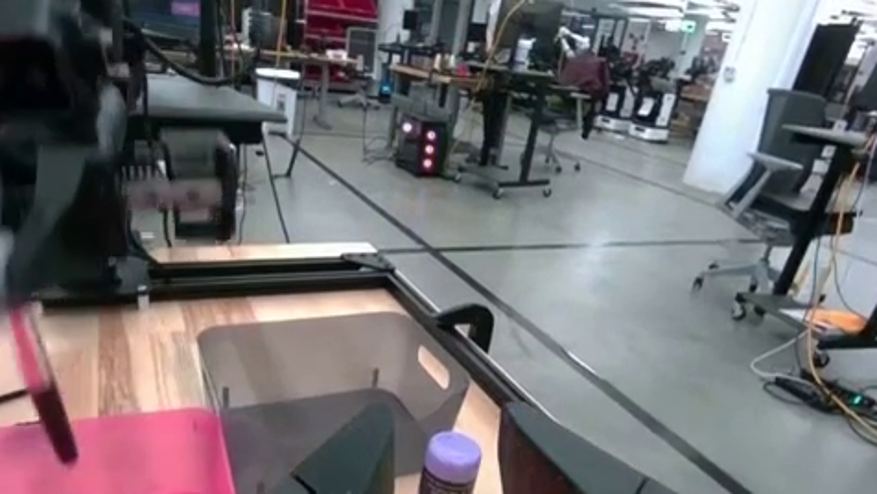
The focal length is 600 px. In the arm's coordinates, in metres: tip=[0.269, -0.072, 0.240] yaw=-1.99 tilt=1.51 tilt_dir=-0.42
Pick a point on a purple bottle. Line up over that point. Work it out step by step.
Purple bottle: pixel (452, 456)
Spot straight below the gripper: below the image
Offset right in the image ≈ 0.043 m
Offset up in the image ≈ 0.202 m
Image right, in the arm's axes = (cos(yaw), sin(yaw)) = (cos(-1.99), sin(-1.99)) = (-0.407, -0.913)
Image up, in the arm's axes = (-sin(yaw), cos(yaw)) = (0.913, -0.407)
Move = offset right × image right + offset up × image up = 0.043 × (-0.407, -0.913) + 0.202 × (0.913, -0.407) = (0.167, -0.121) m
New position = tip + move = (0.269, -0.072) + (0.167, -0.121) = (0.436, -0.193) m
Length of the move = √(0.167² + (-0.121)²) = 0.206 m
Lined up to begin with (within 0.02 m)? 0.206 ≥ 0.02, so no
